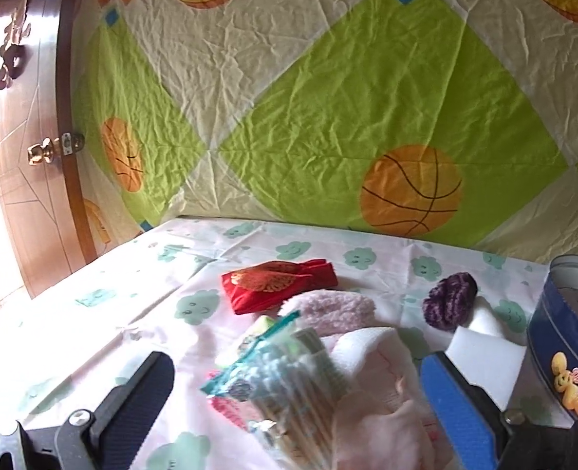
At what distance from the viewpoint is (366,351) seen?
17.5 centimetres

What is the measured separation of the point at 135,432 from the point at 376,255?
37.8 centimetres

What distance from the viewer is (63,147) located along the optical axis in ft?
1.783

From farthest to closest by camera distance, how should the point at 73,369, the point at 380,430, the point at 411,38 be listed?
1. the point at 411,38
2. the point at 73,369
3. the point at 380,430

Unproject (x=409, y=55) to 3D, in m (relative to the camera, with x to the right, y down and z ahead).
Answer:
(0.151, -0.237, 0.312)

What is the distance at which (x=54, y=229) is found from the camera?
65.4 cm

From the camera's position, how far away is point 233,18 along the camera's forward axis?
369 mm

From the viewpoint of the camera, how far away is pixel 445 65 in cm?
29.9

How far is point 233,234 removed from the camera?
49.0 cm

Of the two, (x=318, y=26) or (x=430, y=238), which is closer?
(x=318, y=26)

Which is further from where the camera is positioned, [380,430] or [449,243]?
[449,243]

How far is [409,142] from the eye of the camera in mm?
359

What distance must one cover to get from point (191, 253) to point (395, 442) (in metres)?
0.377

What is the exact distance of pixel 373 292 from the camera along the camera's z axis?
0.312 m

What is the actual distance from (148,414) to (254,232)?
0.422 metres

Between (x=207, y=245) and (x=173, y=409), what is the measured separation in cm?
30.2

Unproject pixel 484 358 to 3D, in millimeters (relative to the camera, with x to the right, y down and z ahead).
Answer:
(132, 79, 155)

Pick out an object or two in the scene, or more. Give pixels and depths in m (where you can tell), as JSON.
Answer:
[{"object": "red pouch", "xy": [279, 285], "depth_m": 0.287}, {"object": "white sponge", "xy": [486, 355], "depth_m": 0.156}, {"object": "pale pink cloth", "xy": [379, 453], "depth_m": 0.105}, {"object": "purple scrunchie", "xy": [449, 302], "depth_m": 0.232}, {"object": "wooden door", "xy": [28, 156]}, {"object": "fluffy pink sock", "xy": [335, 311], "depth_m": 0.203}]
